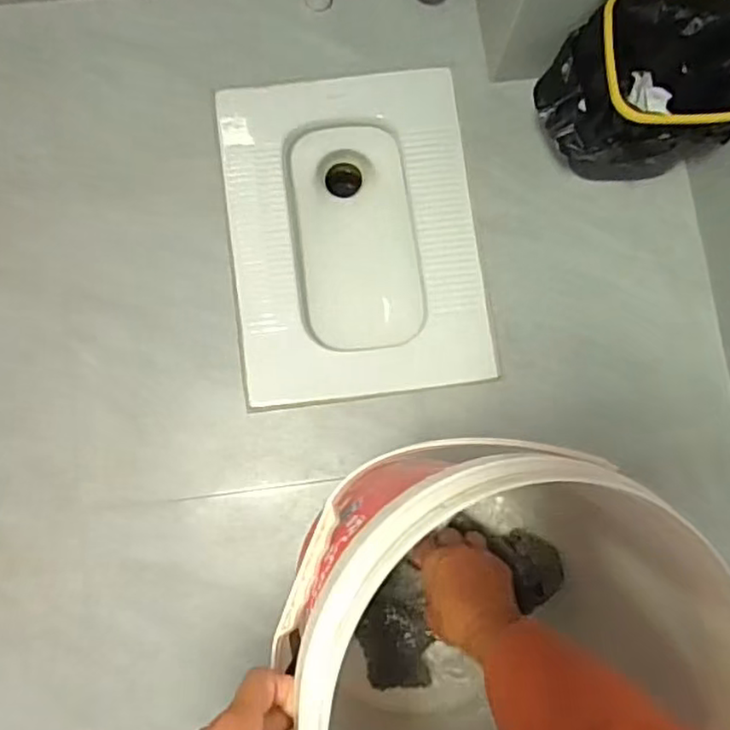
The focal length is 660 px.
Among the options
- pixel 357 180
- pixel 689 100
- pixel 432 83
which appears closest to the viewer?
pixel 689 100

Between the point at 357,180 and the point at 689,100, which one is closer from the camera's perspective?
the point at 689,100

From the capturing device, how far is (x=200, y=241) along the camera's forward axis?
4.042 ft

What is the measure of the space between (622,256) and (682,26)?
14.75 inches

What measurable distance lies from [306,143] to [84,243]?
49.7cm

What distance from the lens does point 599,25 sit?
1035mm

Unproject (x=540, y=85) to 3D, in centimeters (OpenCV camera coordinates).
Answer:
(28.9, -46.1, 108.8)

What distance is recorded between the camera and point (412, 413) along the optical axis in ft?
3.938

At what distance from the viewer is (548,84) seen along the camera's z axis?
3.556ft

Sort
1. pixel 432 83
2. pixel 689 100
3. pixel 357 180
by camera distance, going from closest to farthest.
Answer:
pixel 689 100, pixel 432 83, pixel 357 180

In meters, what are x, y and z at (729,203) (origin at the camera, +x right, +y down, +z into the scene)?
(0.646, -0.286, 1.167)

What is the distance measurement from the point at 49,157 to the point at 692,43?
1167 mm

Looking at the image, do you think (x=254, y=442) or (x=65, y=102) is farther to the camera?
(x=65, y=102)

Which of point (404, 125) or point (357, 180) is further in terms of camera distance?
point (357, 180)

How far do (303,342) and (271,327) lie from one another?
63 millimetres

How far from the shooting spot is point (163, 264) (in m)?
1.233

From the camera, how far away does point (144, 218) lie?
4.100ft

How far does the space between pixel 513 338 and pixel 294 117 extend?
0.587m

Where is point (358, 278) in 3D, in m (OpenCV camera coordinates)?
(-0.012, -0.168, 1.278)

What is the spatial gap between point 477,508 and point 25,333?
944 mm

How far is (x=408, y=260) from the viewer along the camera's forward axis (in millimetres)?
1263

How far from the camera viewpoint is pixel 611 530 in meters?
0.482

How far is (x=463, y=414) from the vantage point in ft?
3.923
